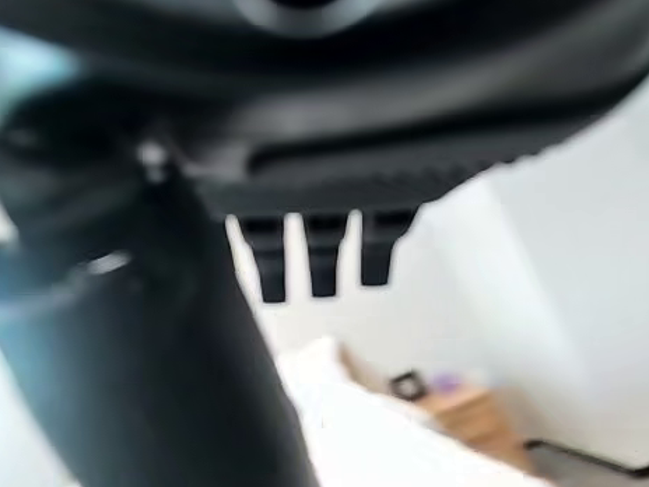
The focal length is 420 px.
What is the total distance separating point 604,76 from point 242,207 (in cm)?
6.0

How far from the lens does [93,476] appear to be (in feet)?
0.19

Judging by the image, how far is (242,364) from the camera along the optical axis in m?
0.06

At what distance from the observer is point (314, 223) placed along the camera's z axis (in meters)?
0.14

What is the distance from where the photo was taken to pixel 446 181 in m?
0.08

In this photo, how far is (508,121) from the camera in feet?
0.20

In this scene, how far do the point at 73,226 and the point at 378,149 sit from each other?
0.134 feet

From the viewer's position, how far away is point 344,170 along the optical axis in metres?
0.07

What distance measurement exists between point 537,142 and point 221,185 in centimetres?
4.8

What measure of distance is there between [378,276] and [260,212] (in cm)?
8.1

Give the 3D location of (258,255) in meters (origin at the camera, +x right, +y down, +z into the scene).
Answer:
(-0.023, 0.004, 0.143)

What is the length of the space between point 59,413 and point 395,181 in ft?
0.20

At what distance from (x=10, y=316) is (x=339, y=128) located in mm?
46

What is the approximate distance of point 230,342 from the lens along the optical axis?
0.06 m

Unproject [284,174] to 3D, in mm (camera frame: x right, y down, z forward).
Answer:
(-6, -10, 66)

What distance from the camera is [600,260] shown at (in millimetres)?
1634

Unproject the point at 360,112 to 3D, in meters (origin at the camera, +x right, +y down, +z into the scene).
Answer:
(0.005, -0.017, 0.056)

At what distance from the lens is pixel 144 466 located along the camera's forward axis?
0.06 m
